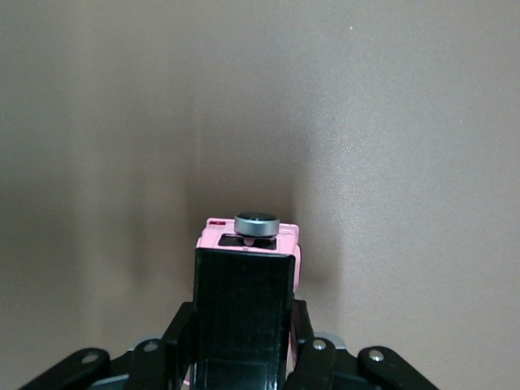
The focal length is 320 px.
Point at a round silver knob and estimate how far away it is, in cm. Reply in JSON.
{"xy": [257, 225], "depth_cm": 13.7}
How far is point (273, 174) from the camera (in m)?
0.173
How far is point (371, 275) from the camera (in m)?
0.175
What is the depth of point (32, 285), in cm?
19.0
